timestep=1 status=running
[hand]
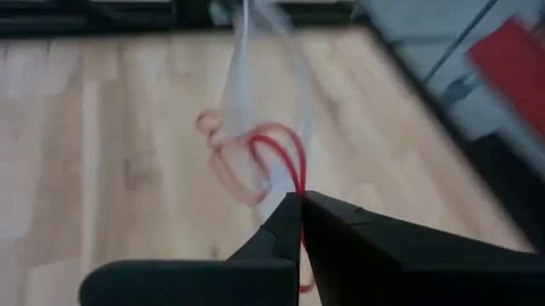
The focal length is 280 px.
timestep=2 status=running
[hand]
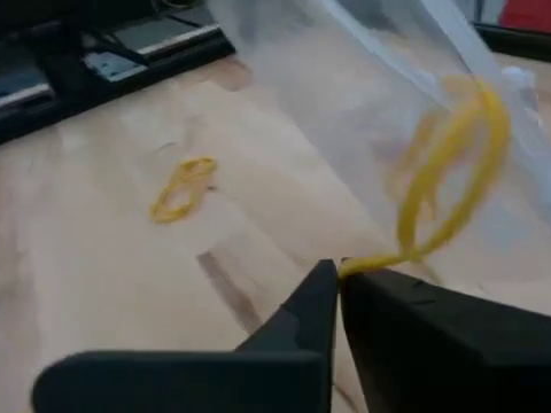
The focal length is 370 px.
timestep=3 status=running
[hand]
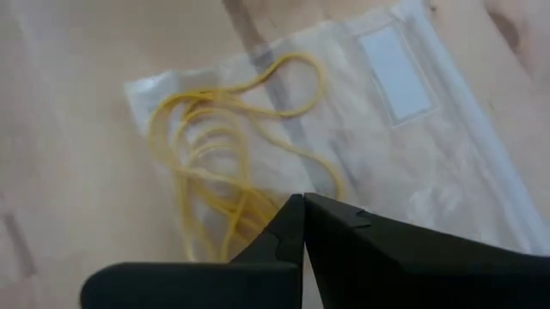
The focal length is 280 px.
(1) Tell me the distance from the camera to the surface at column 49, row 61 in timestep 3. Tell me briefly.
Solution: I'd say 12 centimeters.
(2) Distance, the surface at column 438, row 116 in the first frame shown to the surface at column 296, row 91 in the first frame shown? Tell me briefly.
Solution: My estimate is 25 centimeters.
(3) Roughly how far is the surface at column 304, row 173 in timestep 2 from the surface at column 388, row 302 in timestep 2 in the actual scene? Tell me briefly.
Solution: It's about 21 centimeters.
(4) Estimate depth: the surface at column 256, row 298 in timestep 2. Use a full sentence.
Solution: The camera is 20 centimeters from the surface at column 256, row 298 in timestep 2.
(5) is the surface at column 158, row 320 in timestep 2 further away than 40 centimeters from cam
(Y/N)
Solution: N
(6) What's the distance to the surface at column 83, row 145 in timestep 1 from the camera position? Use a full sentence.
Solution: The camera is 34 centimeters from the surface at column 83, row 145 in timestep 1.
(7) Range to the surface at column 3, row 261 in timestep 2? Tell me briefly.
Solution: 27 centimeters, roughly.
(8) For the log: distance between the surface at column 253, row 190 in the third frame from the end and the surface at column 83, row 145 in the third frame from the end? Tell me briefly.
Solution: Somewhere around 22 centimeters.
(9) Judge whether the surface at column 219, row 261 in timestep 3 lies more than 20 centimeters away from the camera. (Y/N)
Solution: N
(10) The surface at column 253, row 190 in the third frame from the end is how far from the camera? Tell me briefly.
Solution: Its depth is about 35 centimeters.
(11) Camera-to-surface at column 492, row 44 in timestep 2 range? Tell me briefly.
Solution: It's 37 centimeters away.
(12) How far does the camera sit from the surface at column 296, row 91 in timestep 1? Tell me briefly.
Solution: Roughly 46 centimeters from the viewpoint.
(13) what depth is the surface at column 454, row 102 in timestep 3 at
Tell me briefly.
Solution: It's about 14 centimeters away.
